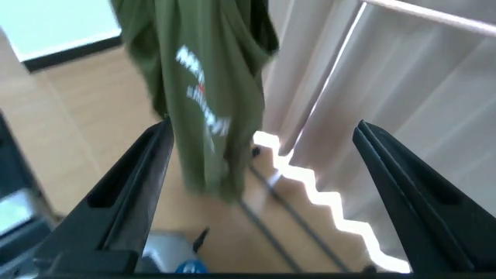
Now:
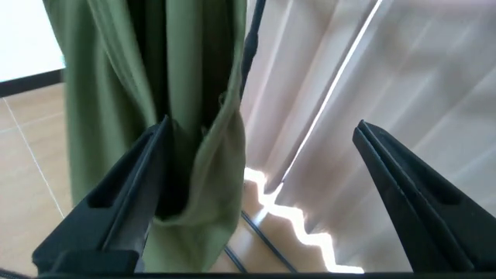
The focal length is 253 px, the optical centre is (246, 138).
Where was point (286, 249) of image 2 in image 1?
[297, 206]
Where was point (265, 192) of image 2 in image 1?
[280, 154]
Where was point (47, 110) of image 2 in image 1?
[81, 81]
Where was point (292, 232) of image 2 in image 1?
[304, 193]
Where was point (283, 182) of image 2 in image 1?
[296, 145]
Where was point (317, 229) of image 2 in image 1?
[327, 187]
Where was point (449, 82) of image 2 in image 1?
[450, 41]
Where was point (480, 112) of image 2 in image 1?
[479, 69]
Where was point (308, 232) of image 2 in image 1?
[319, 190]
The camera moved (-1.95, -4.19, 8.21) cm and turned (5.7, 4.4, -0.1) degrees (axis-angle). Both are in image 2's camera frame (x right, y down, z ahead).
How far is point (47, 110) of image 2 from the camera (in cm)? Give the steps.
In image 1: (81, 81)
Lens distortion: small
With the camera's turn undone = (81, 81) rotated by (-5.7, -4.4, 0.1) degrees = (55, 104)
Parallax in x = 55 − 47 = 8 px, too small to triangulate
Depth ≈ 131.6 cm
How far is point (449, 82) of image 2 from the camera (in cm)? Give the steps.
In image 1: (450, 41)
Lens distortion: small
With the camera's turn undone = (450, 41) rotated by (-5.7, -4.4, 0.1) degrees = (414, 74)
Parallax in x = 414 − 449 = -35 px
Pixels from centre = 414 − 246 = 168 px
Depth = (focal length × move right − pixels from centre × move ahead) ÷ parallax = (253 × (-1.95) − 168 × 8.21) ÷ (-35) = (-493.35 − 1379.28) ÷ (-35) = -1872.63 ÷ (-35) = 53.5 cm
